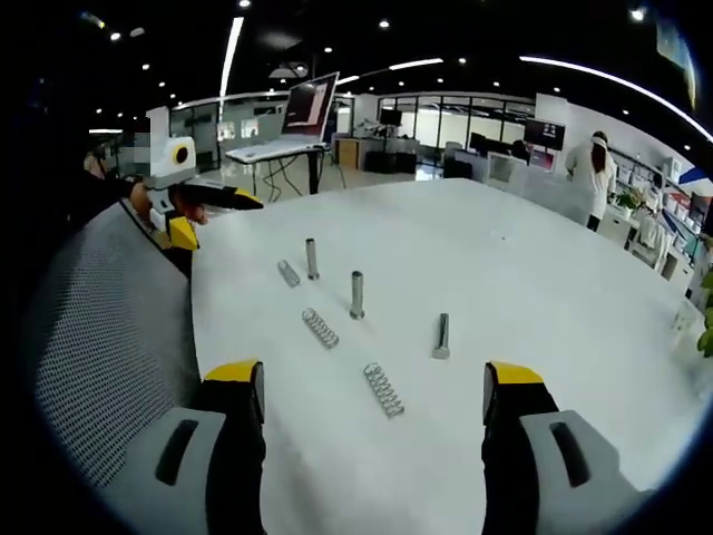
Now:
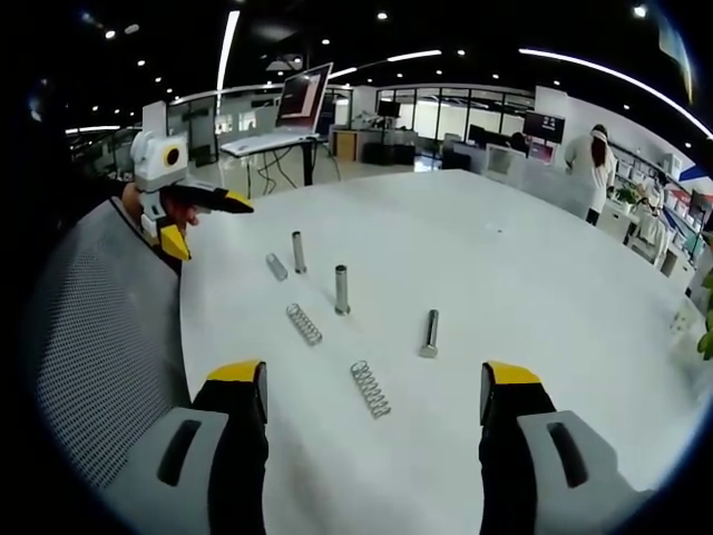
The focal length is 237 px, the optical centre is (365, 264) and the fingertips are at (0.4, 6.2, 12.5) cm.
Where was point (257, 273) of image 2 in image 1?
[270, 279]
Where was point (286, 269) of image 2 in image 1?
[299, 275]
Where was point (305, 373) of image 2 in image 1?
[321, 376]
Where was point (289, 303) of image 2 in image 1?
[304, 308]
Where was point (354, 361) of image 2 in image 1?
[367, 363]
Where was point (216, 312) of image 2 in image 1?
[228, 315]
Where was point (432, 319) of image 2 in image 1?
[444, 322]
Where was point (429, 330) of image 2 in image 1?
[441, 332]
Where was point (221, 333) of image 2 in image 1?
[234, 336]
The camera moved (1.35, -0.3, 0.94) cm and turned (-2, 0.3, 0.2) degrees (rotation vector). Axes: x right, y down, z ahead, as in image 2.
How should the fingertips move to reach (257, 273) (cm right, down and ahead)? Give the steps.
Match in image 1: (270, 279)
Lens distortion: too large to triangulate
Depth ≈ 31.0 cm
Right of the camera ≈ -15.1 cm
Down from the camera ≈ 1.3 cm
From the fingertips = (right, down, depth) - fingertips = (-15.1, 1.3, 31.0) - (0.4, 6.2, 12.5) = (-15.5, -4.9, 18.5) cm
If I closed now, would that point be between the fingertips? no
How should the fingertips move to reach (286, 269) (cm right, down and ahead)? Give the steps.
Match in image 1: (299, 275)
Lens distortion: too large to triangulate
Depth ≈ 32.3 cm
Right of the camera ≈ -11.1 cm
Down from the camera ≈ 0.7 cm
From the fingertips = (right, down, depth) - fingertips = (-11.1, 0.7, 32.3) - (0.4, 6.2, 12.5) = (-11.5, -5.5, 19.8) cm
If I closed now, would that point be between the fingertips? no
